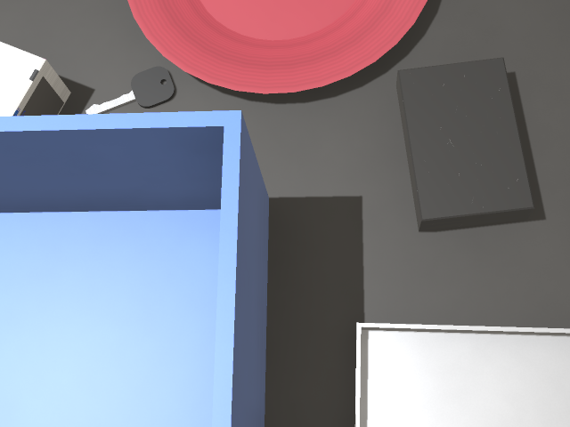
Query: Please compute the straight-line distance between the key at (142, 91) and the box at (463, 145). Use centimetres.
Result: 20.1 cm
Query: what depth is the key at (142, 91) at
Use centimetres.
Result: 49.6 cm
Query: please estimate depth for the box at (463, 145)
Use centimetres.
Result: 44.6 cm
Query: Please determine how far apart pixel (484, 139) and pixel (109, 260) are. Use centimetres.
Result: 22.8 cm
